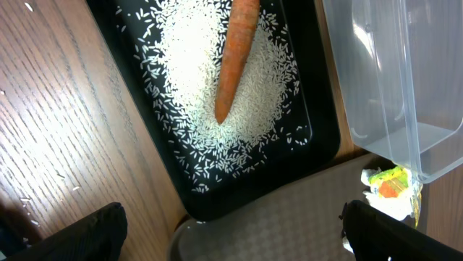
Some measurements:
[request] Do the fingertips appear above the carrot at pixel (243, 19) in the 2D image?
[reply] No.
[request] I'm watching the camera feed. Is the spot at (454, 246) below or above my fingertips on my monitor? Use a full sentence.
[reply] In the image, the spot at (454, 246) is below the fingertips.
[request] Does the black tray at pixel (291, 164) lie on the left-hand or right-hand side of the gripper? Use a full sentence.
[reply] To line up with the black tray, the gripper must shift right.
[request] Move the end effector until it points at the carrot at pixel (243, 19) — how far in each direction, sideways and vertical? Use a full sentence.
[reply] The in-plane displacement between the gripper axis and the carrot amounts to 0.009m right and 0.070m up.
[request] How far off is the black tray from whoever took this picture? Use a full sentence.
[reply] From the look of it, the black tray is 0.293m from the camera.
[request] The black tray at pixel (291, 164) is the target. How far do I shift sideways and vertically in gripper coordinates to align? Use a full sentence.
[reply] In the gripper's frame, pointing the fingers straight at the black tray at pixel (291, 164) calls for a shift of 0.073m right and 0.094m down.
